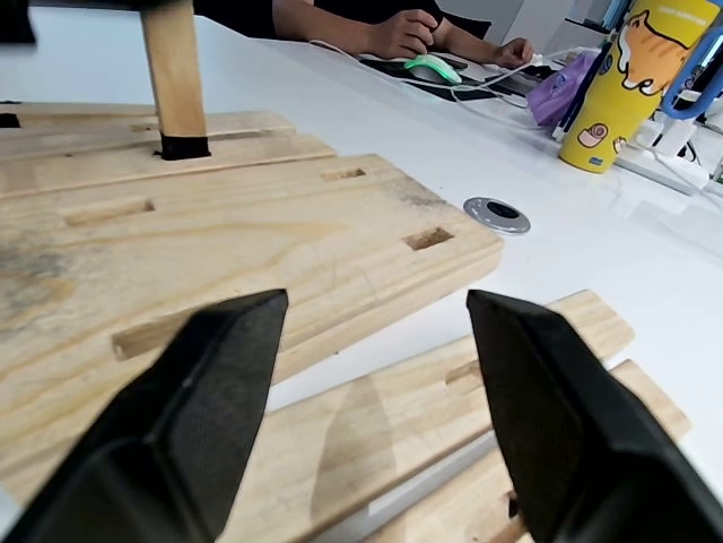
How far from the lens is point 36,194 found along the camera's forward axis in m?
0.164

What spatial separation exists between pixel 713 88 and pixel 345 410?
0.554 metres

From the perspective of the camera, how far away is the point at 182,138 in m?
0.210

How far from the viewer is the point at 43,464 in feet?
0.287

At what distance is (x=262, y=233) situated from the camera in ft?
0.574

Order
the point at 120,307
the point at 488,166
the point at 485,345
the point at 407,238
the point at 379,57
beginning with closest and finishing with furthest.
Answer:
the point at 485,345 < the point at 120,307 < the point at 407,238 < the point at 488,166 < the point at 379,57

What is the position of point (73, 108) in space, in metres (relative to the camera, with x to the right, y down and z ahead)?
(-0.223, -0.137, 0.259)

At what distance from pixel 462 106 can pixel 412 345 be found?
562mm

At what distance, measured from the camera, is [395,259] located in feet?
0.593

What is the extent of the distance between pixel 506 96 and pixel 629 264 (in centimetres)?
61.7

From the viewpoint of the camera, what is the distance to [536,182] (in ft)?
1.255

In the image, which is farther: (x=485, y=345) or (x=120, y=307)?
(x=120, y=307)

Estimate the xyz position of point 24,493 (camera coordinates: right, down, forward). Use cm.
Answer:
(-8.4, 5.1, 8.2)

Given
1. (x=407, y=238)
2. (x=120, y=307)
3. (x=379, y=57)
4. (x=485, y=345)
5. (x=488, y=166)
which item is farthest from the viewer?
(x=379, y=57)

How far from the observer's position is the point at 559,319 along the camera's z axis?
0.241 feet

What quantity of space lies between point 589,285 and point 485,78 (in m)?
0.788

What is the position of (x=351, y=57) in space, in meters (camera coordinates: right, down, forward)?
(-0.029, -0.482, 0.716)

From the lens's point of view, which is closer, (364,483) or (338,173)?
(364,483)

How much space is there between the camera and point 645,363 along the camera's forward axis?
19.4 centimetres

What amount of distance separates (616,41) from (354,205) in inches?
16.67

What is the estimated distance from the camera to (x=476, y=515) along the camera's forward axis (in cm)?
10.6

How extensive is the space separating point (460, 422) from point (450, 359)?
2.7 centimetres

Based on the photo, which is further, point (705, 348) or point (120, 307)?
point (705, 348)
